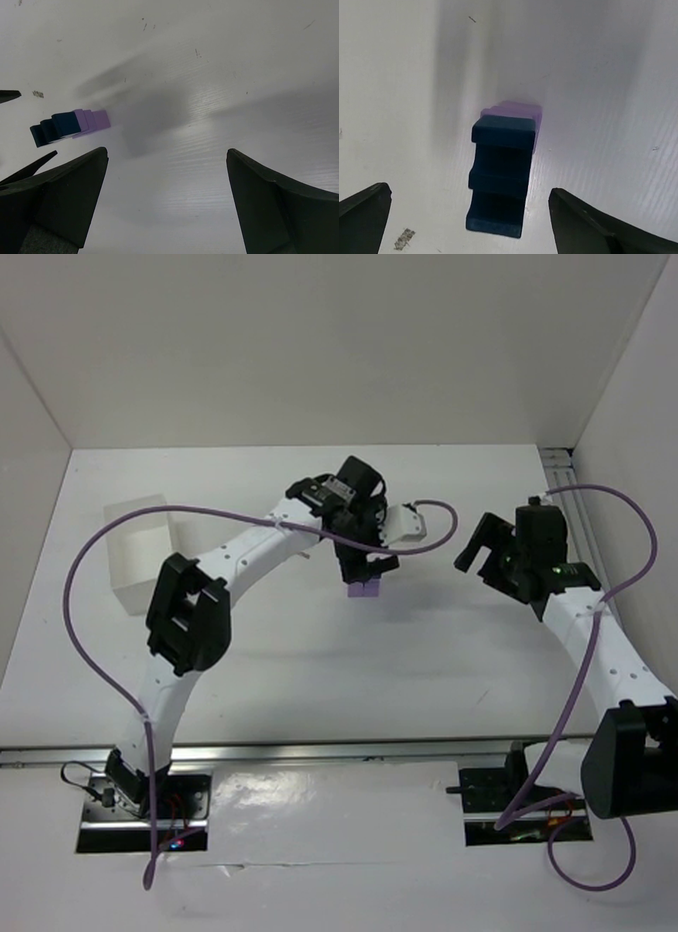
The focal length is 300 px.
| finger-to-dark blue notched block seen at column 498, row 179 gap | 1.7 centimeters |
